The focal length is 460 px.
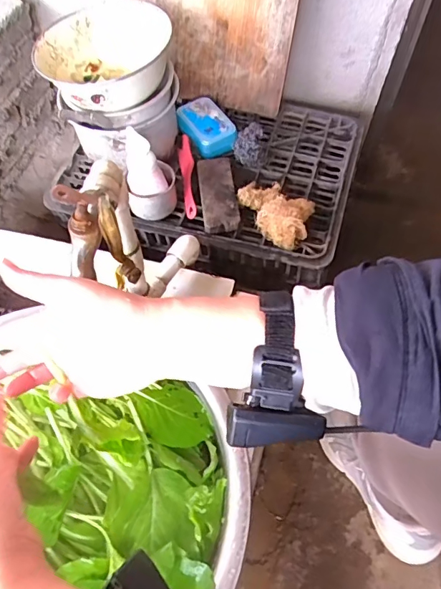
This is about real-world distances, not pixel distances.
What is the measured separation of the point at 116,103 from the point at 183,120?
0.557 ft

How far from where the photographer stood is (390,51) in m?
0.880

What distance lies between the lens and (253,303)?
0.317 meters

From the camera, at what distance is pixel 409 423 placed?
290 mm

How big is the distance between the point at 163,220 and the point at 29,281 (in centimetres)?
43.1

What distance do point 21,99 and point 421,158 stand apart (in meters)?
0.981

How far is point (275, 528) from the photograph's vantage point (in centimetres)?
75.3

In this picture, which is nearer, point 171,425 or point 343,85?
point 171,425

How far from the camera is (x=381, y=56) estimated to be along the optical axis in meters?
0.886

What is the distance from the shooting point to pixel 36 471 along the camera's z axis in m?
0.462

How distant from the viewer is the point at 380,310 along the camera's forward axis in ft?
0.943

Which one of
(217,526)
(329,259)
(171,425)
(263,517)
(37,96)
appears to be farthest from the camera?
(37,96)

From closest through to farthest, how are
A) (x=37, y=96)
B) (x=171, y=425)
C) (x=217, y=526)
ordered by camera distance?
(x=217, y=526), (x=171, y=425), (x=37, y=96)

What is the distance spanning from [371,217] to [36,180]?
817 millimetres

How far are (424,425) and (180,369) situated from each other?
0.165 m

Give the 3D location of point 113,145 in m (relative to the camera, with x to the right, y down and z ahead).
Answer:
(-0.165, -0.230, 0.707)

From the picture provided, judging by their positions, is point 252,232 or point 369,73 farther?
point 369,73

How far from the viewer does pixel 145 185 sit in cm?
69.6

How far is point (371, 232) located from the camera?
3.762 ft

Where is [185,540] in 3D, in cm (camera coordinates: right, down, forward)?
(-3.2, 22.7, 42.4)

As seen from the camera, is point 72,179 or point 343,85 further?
point 343,85

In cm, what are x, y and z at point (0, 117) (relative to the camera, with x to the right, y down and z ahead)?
(-44.5, -35.7, 92.8)

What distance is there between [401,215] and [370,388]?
962 millimetres
